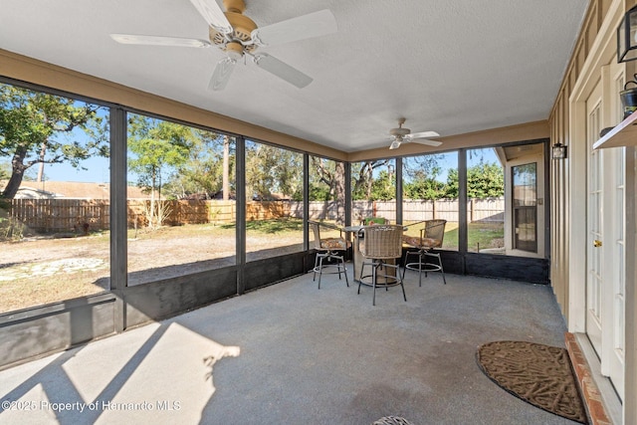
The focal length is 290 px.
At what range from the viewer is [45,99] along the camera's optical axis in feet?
8.34

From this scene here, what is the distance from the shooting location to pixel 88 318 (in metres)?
2.67

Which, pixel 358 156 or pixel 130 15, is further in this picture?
pixel 358 156

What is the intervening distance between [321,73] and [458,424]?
9.10 ft

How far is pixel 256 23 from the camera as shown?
1971 mm

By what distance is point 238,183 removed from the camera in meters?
4.15

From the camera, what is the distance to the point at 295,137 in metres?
5.07

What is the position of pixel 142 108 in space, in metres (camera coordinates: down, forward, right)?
(-1.10, 3.07, -1.86)

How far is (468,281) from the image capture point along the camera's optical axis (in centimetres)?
457

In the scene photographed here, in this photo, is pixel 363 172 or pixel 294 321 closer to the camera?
pixel 294 321

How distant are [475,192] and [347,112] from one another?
9.14ft

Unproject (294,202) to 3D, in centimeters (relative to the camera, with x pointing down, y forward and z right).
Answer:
(-18, 525, -44)

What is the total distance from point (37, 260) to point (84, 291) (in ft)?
1.49

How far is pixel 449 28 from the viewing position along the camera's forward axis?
78.7 inches

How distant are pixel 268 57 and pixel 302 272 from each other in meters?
3.89

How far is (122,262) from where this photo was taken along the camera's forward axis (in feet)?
9.59

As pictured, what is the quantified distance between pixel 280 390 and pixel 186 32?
2.54 meters

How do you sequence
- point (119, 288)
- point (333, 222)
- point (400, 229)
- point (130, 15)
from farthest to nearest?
point (333, 222) > point (400, 229) > point (119, 288) > point (130, 15)

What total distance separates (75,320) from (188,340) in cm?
101

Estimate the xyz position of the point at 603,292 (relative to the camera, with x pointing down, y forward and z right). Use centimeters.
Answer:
(50, 182, 180)

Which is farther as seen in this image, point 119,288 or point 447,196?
point 447,196

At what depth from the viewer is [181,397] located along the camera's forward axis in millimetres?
1847

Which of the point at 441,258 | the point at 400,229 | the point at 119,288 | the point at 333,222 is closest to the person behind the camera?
the point at 119,288
